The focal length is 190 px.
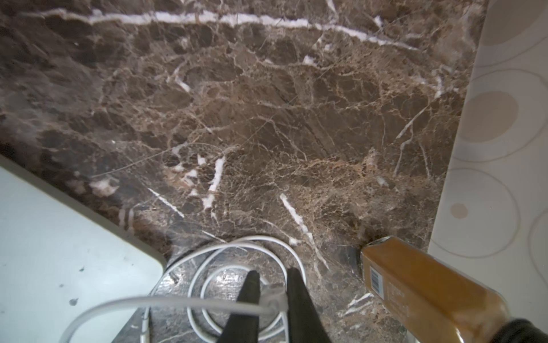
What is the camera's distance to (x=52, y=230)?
0.368 ft

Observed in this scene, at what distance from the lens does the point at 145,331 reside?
14.6 centimetres

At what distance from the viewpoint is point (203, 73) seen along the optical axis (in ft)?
0.440

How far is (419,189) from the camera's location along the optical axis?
196mm

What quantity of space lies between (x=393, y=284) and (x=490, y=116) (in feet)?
0.766

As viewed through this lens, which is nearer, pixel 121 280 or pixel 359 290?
pixel 121 280

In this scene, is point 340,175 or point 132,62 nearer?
point 132,62

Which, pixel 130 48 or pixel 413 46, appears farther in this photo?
pixel 413 46

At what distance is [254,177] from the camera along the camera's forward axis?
0.152 metres

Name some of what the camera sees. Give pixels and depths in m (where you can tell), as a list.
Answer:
- charger cable (177, 302)
- brown box (415, 285): 0.136 m

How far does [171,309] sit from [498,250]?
0.331m

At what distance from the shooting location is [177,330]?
15.2 centimetres

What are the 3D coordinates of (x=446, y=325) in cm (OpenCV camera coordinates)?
(10.3, 8.6, 11.4)

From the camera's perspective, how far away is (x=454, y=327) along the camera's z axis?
11.0cm

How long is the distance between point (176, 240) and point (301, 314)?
11.3 centimetres

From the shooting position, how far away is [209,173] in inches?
5.65

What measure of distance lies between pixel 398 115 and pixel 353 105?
1.92 inches

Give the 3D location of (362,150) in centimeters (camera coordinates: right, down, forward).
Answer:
(8.1, -1.6, 17.3)
